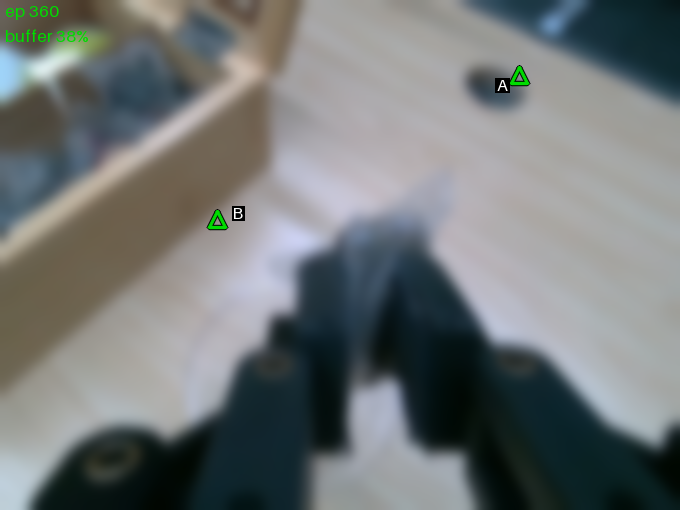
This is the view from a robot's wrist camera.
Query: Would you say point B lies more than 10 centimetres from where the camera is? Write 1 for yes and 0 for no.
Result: 1
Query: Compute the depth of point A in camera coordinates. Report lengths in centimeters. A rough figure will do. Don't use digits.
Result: thirty-nine centimetres
